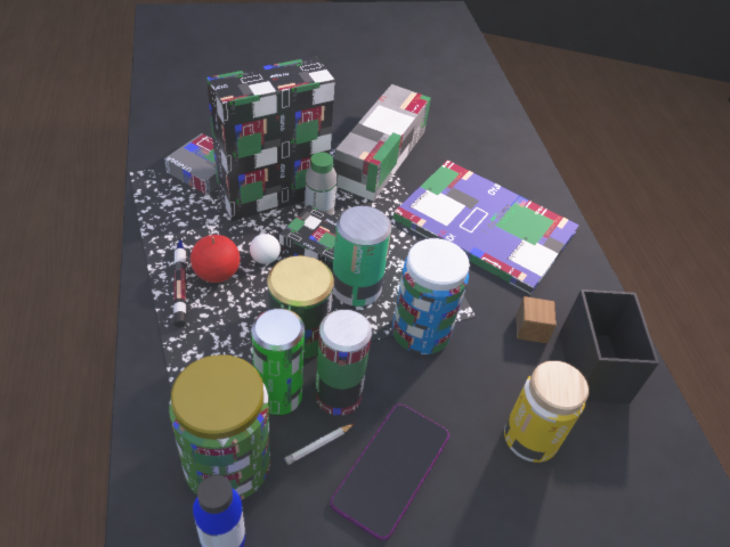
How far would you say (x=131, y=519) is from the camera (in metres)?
0.689

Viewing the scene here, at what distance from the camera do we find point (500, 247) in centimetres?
96.4

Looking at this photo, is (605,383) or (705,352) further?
(705,352)

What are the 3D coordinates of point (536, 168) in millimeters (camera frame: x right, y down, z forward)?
(277, -170, 1115)

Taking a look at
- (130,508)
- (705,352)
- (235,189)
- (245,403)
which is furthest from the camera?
(705,352)

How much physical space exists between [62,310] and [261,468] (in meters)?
1.449

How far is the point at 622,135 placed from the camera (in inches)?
107.19

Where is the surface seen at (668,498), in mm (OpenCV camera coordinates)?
(331, 246, 754)

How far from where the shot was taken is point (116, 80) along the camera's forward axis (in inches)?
105.21

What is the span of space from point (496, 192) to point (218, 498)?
63.6cm

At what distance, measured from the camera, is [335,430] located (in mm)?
766

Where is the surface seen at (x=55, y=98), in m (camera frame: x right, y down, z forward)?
(-1.149, -0.650, 2.564)

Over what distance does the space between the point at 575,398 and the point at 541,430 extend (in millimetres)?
52

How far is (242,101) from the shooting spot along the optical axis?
0.837 metres

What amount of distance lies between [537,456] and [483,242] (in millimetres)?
326

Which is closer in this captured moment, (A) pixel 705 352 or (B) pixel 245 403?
(B) pixel 245 403

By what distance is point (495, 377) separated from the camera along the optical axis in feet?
2.752

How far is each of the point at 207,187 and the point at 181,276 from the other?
0.170 m

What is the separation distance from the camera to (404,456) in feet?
2.463

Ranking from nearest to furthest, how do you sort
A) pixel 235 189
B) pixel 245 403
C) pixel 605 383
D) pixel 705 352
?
pixel 245 403 < pixel 605 383 < pixel 235 189 < pixel 705 352

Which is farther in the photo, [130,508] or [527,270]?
[527,270]

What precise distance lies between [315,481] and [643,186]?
215.5 centimetres

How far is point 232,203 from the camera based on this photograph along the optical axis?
3.111 feet
